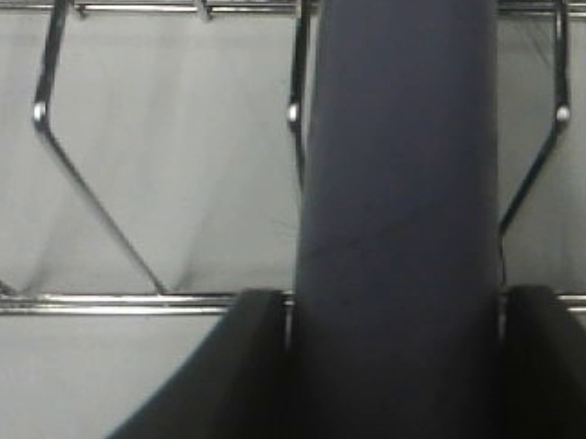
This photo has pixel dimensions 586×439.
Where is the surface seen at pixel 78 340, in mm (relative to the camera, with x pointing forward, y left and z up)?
(232, 51, -28)

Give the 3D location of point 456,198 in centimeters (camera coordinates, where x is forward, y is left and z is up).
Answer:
(11.3, -2.0, 0.2)

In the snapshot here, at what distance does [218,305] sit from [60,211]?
48 millimetres

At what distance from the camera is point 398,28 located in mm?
119

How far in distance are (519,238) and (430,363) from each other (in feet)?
0.427

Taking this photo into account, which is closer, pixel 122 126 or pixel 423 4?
pixel 423 4

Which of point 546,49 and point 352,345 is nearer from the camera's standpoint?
point 352,345

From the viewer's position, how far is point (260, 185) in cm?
23.9

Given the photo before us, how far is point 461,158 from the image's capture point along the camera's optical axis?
11.5 centimetres

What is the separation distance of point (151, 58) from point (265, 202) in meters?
0.052

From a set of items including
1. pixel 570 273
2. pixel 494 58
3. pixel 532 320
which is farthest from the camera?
pixel 570 273

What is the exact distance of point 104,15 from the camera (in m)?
0.255

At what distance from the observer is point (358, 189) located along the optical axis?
113mm

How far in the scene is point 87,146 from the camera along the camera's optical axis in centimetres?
24.5

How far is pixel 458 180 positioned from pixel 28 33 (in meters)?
0.176

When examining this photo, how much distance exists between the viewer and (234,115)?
24.4 cm

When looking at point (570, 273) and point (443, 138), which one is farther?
point (570, 273)

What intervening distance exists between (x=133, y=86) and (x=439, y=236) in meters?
0.156

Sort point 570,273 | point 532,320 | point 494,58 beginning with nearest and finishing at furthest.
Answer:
point 532,320 → point 494,58 → point 570,273

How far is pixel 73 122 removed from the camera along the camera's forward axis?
24.7cm

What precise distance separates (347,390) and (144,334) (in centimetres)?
13.2

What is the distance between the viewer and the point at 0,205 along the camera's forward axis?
0.796 feet

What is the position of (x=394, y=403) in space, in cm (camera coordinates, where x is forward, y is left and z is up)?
(10.5, -1.2, -2.1)
